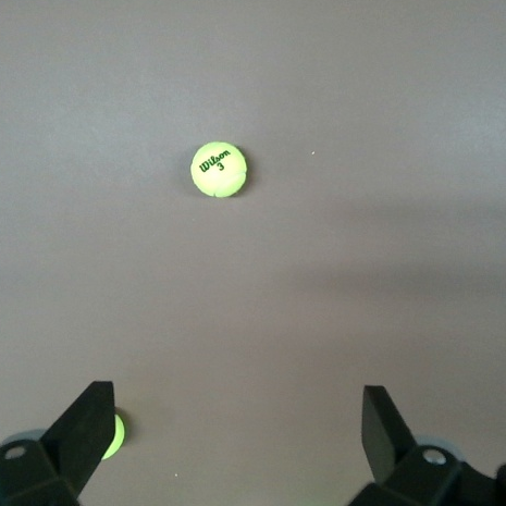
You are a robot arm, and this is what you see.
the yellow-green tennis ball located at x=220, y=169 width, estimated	7cm
